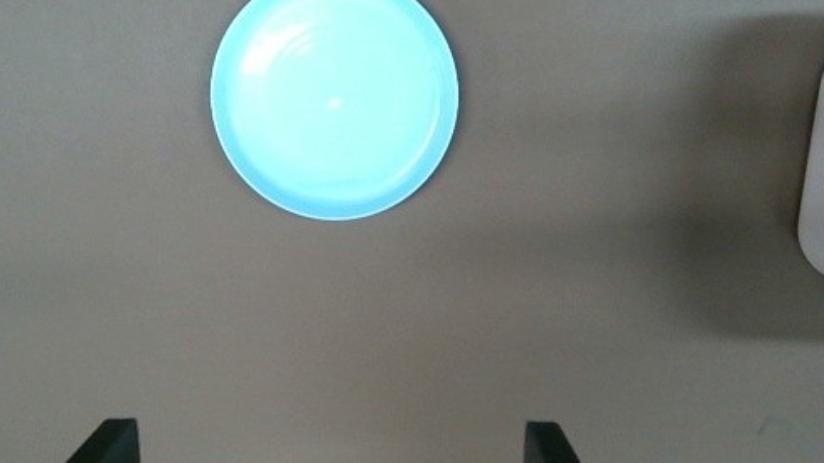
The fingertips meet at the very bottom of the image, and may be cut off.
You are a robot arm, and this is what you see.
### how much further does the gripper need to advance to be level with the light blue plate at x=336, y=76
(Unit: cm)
roughly 34.3 centimetres

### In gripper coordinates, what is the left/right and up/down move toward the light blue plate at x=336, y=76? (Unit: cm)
left: 1.8 centimetres, then up: 13.4 centimetres

